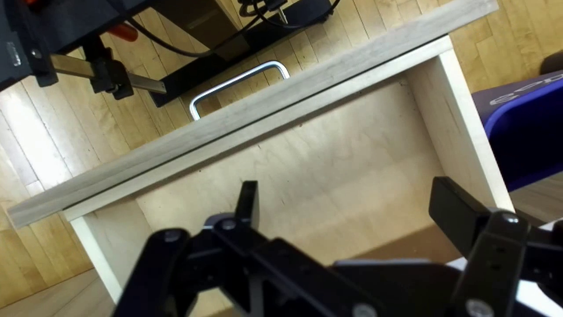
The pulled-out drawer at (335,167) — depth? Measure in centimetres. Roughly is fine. About 37 centimeters.
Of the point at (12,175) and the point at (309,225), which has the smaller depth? The point at (309,225).
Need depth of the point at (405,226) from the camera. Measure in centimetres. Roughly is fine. About 38 centimeters.
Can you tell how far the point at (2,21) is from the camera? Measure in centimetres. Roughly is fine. About 25 centimeters.
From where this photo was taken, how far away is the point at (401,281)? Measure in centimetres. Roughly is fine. About 9 centimeters.
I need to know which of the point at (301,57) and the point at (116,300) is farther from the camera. The point at (301,57).
